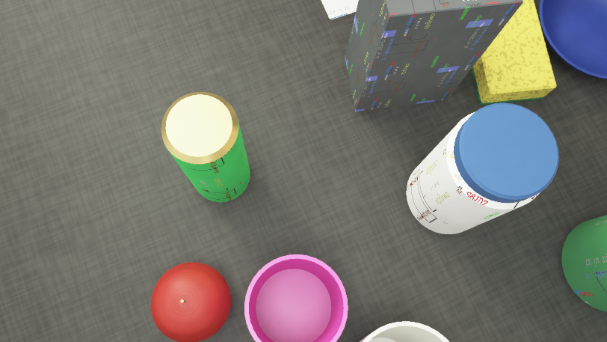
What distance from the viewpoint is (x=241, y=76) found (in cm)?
50.0

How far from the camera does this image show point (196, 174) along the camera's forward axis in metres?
0.368

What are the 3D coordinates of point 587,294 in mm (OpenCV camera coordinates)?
(247, 107, 433)

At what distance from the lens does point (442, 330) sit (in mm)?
442

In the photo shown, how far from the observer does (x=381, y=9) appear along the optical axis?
13.82 inches

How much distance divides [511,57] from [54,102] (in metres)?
0.442

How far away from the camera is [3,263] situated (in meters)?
0.443

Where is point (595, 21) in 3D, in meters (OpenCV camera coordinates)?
(0.309, -0.158, 0.529)

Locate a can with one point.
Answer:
[207, 145]

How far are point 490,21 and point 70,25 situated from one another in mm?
399

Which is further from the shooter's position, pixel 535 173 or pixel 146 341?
pixel 146 341

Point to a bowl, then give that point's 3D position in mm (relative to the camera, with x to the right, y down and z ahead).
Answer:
(595,28), at (307, -149, 526)

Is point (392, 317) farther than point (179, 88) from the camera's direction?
No

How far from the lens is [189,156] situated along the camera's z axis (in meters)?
0.337

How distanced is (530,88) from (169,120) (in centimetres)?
33.7

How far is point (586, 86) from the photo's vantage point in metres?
0.512

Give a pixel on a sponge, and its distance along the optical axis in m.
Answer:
(515,61), 0.482 m

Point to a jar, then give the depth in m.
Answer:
[484, 169], 0.331 m

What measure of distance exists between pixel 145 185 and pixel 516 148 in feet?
1.049

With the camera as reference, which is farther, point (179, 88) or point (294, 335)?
point (179, 88)

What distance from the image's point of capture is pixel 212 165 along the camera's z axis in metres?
0.347
